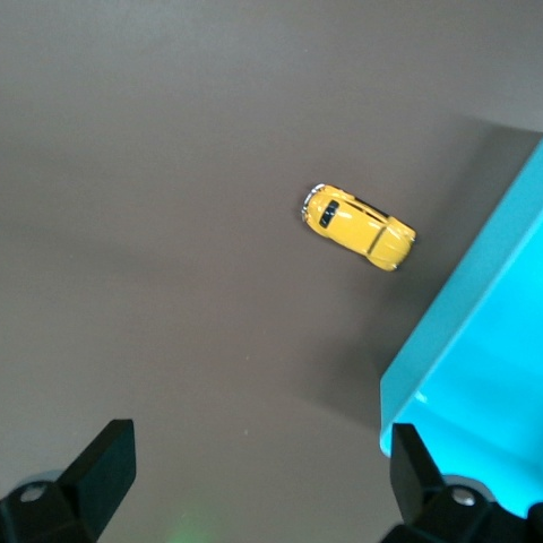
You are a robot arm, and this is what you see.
I want to touch the yellow beetle car. How should I move, in my own frame? Report lengths in metres. Reply in plain English.

Move the gripper 0.049 metres right, 0.084 metres up and 0.235 metres forward.

How far does the hand need to go straight ahead to be even with the turquoise bin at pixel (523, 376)? Report lengths in metres. Reply in plain English.

About 0.281 metres along the axis.

which way to nudge the arm for the turquoise bin, left or right
Reply in plain English.

Pretty sure it's right.

